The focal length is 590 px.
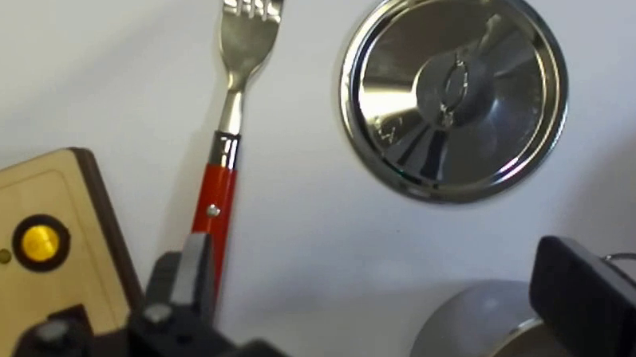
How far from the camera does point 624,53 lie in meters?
0.278

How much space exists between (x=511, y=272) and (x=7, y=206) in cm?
21.9

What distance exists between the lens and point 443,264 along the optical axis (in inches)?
10.62

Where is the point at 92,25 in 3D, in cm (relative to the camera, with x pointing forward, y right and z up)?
(26.0, -10.3, 7.0)

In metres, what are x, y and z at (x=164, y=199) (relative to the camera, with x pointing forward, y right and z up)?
(0.261, -0.070, -0.010)

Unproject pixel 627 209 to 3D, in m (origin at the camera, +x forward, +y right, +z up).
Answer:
(0.277, 0.137, -0.014)

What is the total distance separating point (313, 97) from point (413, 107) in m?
0.045

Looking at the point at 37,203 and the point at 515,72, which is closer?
the point at 37,203

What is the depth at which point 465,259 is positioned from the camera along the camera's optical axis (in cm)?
27.1

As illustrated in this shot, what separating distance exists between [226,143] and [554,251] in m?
0.146

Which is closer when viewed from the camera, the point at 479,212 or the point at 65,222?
the point at 65,222

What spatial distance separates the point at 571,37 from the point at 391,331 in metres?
0.155

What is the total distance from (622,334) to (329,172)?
0.498ft

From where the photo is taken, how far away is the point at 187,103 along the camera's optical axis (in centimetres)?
26.2

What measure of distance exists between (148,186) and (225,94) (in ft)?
0.179

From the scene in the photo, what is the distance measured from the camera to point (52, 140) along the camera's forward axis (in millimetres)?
257

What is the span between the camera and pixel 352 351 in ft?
0.874

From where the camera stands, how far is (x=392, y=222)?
26.8 centimetres

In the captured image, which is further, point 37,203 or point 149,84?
point 149,84

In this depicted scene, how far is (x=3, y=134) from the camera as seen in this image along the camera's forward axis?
0.256m

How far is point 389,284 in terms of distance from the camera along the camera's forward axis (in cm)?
26.8
